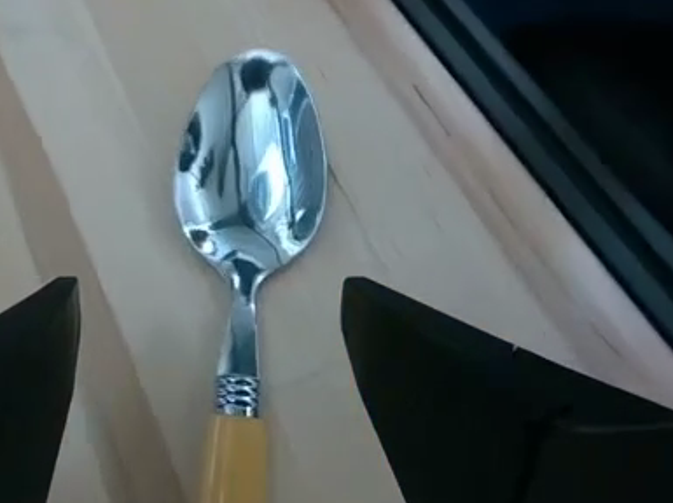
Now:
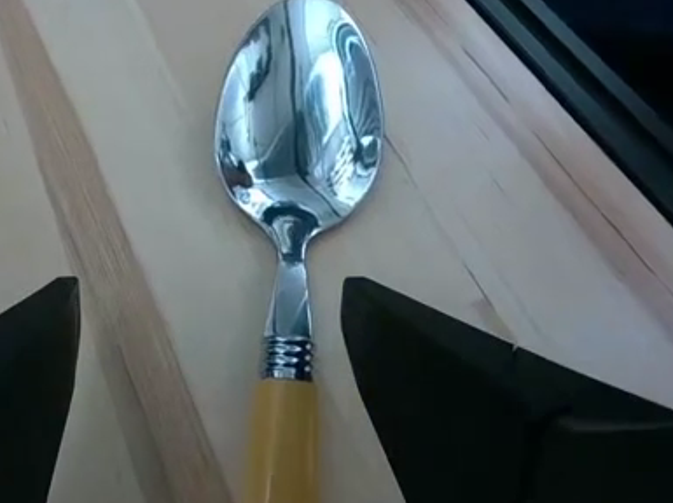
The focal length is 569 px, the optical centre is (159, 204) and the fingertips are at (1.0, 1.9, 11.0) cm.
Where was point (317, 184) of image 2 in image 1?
[265, 232]
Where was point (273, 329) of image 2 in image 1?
[226, 368]
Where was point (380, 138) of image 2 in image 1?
[324, 187]
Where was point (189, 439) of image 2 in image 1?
[154, 466]
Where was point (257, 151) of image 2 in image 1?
[213, 201]
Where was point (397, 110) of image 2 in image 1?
[344, 155]
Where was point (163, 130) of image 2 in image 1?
[130, 177]
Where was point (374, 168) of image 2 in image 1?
[318, 215]
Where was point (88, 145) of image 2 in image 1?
[61, 193]
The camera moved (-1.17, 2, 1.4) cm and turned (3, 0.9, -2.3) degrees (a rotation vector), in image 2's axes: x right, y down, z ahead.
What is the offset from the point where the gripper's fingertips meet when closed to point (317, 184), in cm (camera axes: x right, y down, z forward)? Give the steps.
Match in image 1: (265, 232)
Lens distortion: small
Corrected for the turn = (265, 232) rotated by (-3, -0.9, 2.3) degrees = (254, 266)
Parallax in y = 266 − 184 = 82 px
Pixels from centre = 266 − 204 = 62 px
Depth = (focal length × move down − pixels from centre × move ahead) ÷ parallax = (569 × 2 − 62 × 1.4) ÷ 82 = (1138 − 86.8) ÷ 82 = 1051.2 ÷ 82 = 12.8 cm
Right of the camera = (x − centre x) × depth ÷ focal length = (317 − 159) × 12.8 ÷ 569 = 3.6 cm
Down from the camera = (y − centre y) × depth ÷ focal length = (184 − 204) × 12.8 ÷ 569 = -0.4 cm
From the fingertips = (right, down, depth) − fingertips = (3.6, -0.4, 12.8) − (1.0, 1.9, 11.0) = (2.6, -2.3, 1.8) cm
Would closing now pinch that exact spot? no
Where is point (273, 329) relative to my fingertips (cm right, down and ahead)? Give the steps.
Match in image 1: (226, 368)
Lens distortion: small
Corrected for the turn = (226, 368) rotated by (-3, -0.9, 2.3) degrees = (211, 403)
Parallax in y = 403 − 329 = 74 px
Pixels from centre = 403 − 204 = 199 px
Depth = (focal length × move down − pixels from centre × move ahead) ÷ parallax = (569 × 2 − 199 × 1.4) ÷ 74 = (1138 − 278.6) ÷ 74 = 859.4 ÷ 74 = 11.6 cm
Right of the camera = (x − centre x) × depth ÷ focal length = (273 − 159) × 11.6 ÷ 569 = 2.3 cm
Down from the camera = (y − centre y) × depth ÷ focal length = (329 − 204) × 11.6 ÷ 569 = 2.5 cm
From the fingertips = (right, down, depth) − fingertips = (2.3, 2.5, 11.6) − (1.0, 1.9, 11.0) = (1.3, 0.6, 0.6) cm
Would closing now pinch that exact spot? yes
